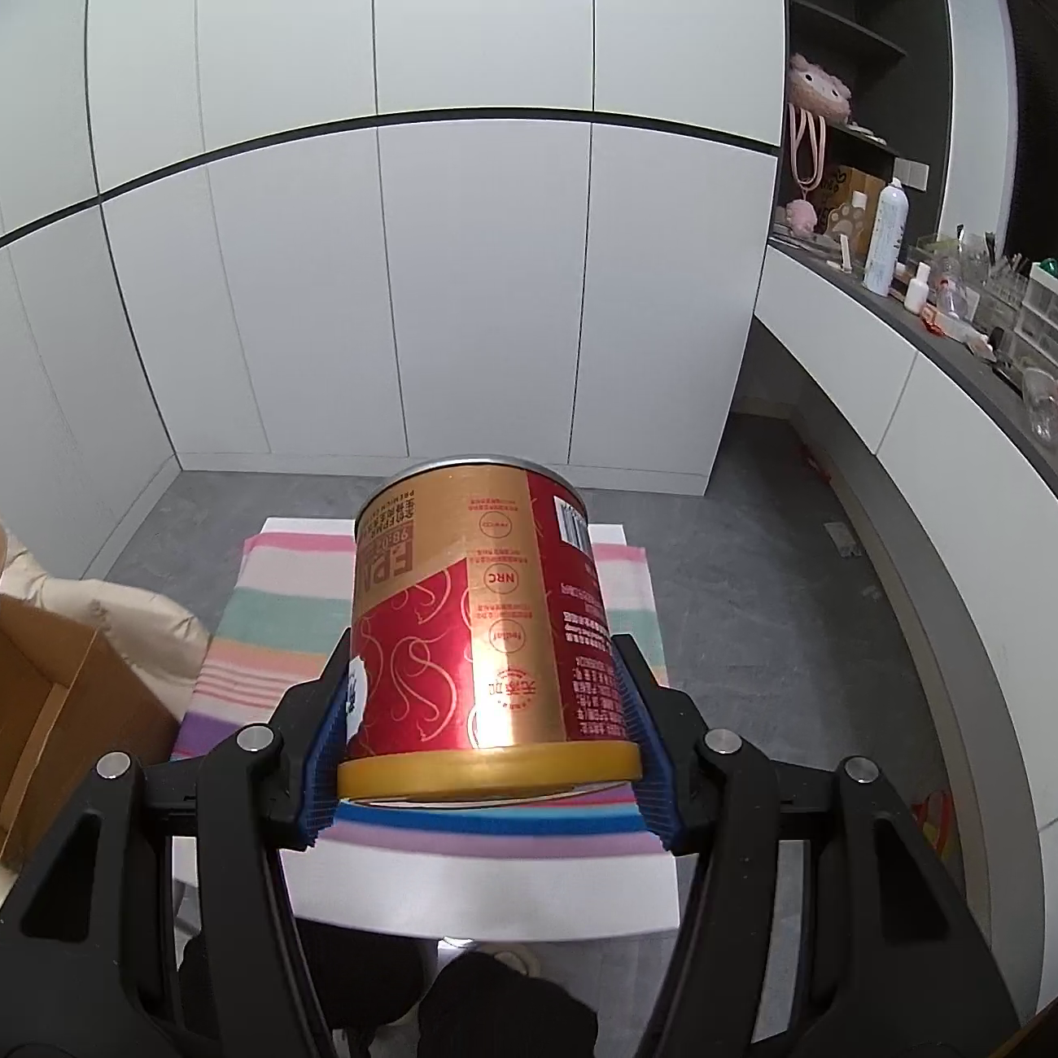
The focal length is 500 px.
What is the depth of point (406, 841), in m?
0.40
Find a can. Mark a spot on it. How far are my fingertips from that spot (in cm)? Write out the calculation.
Where the fingertips would meet: at (488, 652), depth ≈ 12.9 cm
Can: at (483, 677), depth ≈ 7.3 cm
Forward = object depth - fingertip depth = 7.3 - 12.9 = -5.6 cm
Right of the fingertips ≈ -0.1 cm
Down from the fingertips ≈ -1.2 cm
Distance = sqrt(forward^2 + right^2 + down^2) = sqrt((-5.6)^2 + (-0.1)^2 + (-1.2)^2) = 5.7 cm
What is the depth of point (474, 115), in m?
0.83
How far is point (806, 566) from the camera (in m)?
1.22
